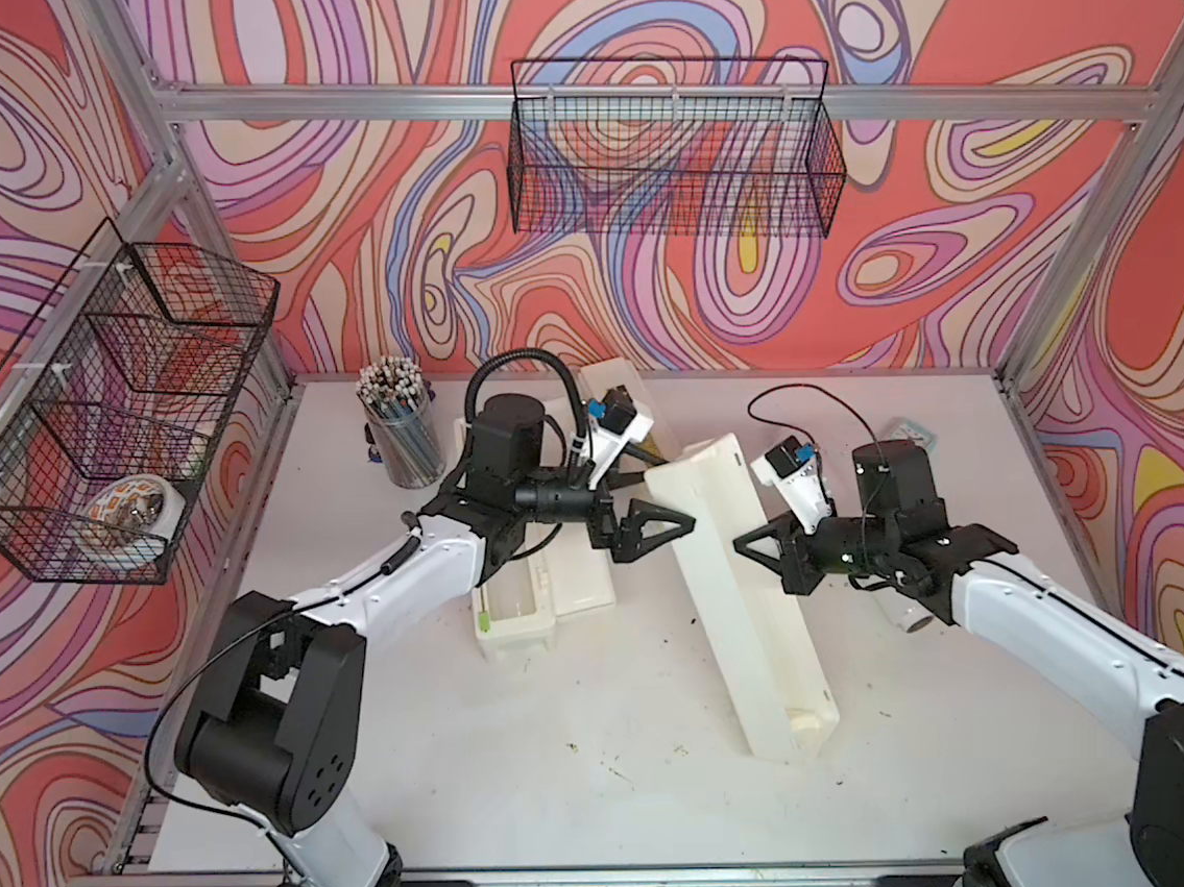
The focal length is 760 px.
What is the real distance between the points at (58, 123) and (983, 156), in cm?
106.4
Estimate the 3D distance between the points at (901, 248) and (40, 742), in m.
1.185
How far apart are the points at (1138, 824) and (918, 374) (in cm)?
89.6
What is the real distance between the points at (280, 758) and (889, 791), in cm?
65.9
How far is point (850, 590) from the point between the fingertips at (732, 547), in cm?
13.6
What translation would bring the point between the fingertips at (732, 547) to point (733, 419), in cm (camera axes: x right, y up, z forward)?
-1.3, 13.7, -9.3
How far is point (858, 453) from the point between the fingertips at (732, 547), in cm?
19.2
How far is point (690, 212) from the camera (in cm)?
106.1
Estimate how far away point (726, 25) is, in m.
0.877
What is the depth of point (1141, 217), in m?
0.971
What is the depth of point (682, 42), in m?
0.887
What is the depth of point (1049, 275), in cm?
111.5
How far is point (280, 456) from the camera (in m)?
1.142
